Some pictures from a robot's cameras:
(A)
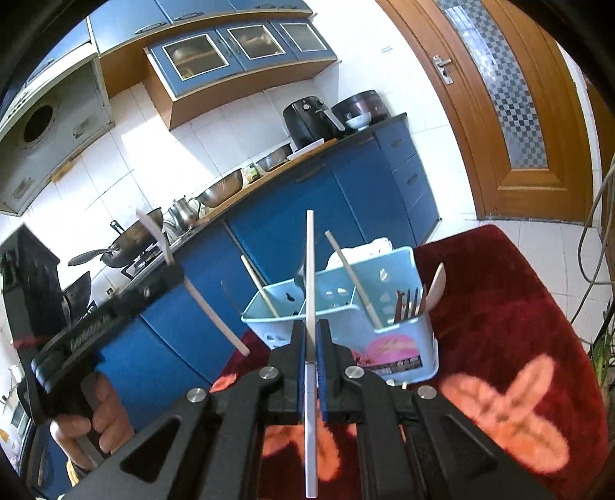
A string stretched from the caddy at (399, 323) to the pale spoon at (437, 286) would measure 6 cm.
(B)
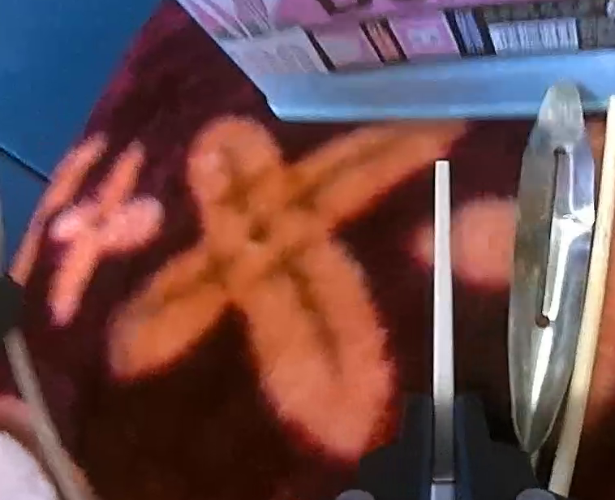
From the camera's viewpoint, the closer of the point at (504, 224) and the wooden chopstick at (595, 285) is the wooden chopstick at (595, 285).
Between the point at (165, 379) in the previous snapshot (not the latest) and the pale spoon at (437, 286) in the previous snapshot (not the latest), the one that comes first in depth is the pale spoon at (437, 286) in the previous snapshot (not the latest).
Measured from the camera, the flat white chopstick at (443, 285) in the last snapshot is 13 cm away.
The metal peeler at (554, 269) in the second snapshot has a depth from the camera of 12 cm.
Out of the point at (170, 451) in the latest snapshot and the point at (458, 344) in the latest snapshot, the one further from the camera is the point at (170, 451) in the latest snapshot.
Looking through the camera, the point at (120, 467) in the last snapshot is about 18 cm away.
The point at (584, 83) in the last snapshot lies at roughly 14 cm from the camera.
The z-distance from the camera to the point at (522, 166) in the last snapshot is 14 cm.
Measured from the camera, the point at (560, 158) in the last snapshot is 13 cm away.
